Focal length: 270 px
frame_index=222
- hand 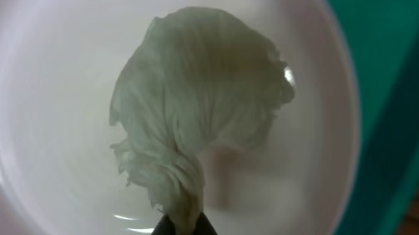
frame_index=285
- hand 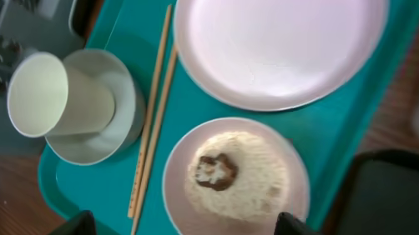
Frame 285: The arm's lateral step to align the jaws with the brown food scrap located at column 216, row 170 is 0.028 m right.
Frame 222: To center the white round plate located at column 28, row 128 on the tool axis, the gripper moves 0.078 m left and 0.014 m up.
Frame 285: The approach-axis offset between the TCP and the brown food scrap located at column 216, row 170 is 0.133 m.
